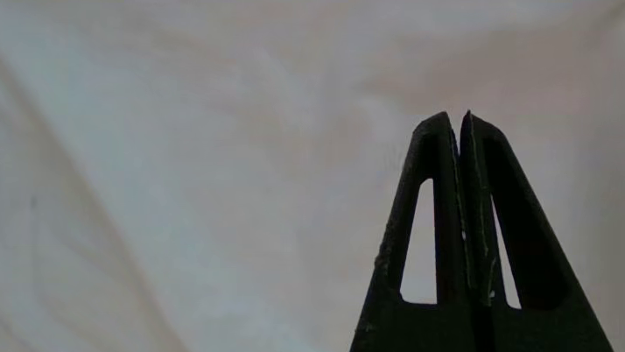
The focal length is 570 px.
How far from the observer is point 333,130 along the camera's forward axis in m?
0.190

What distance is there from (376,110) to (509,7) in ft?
0.173

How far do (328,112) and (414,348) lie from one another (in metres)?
0.123

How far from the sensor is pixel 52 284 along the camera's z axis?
0.264m

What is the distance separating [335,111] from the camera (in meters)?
0.188

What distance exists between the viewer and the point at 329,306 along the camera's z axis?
20.3 centimetres

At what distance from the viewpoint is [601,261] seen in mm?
153

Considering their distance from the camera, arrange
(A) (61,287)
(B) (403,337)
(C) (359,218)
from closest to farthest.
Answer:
(B) (403,337), (C) (359,218), (A) (61,287)

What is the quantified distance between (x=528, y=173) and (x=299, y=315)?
98 mm

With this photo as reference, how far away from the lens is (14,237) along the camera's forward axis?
26.9cm

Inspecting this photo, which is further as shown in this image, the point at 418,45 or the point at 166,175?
the point at 166,175

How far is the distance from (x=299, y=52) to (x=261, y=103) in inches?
0.93

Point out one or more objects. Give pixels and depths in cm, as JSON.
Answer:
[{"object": "garment", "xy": [108, 98], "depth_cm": 22.8}]

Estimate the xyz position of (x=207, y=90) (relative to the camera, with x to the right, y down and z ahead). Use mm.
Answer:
(-36, -31, 209)

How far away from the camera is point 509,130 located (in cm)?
16.0

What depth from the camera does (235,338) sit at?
0.736ft

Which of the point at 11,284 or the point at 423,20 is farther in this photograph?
the point at 11,284

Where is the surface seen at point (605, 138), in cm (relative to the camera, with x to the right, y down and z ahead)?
(8.1, -1.0, 14.5)
